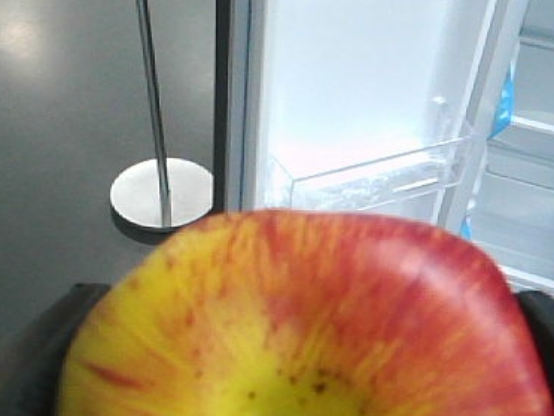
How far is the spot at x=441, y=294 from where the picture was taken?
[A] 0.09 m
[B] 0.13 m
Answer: [A]
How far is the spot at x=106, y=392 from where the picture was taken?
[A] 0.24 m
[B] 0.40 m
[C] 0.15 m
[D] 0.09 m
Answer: [D]
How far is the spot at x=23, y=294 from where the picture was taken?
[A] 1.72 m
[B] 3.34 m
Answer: [A]
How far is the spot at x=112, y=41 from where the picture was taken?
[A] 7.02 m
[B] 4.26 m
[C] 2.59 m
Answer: [C]
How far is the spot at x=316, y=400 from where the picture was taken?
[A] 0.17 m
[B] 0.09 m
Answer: [B]
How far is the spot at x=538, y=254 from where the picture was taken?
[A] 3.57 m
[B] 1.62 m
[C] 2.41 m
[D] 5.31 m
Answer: [B]
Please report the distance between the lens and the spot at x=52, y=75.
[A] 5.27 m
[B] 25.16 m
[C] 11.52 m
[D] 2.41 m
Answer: [D]
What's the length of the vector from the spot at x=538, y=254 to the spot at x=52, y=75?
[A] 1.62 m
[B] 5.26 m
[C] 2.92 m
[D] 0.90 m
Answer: [A]
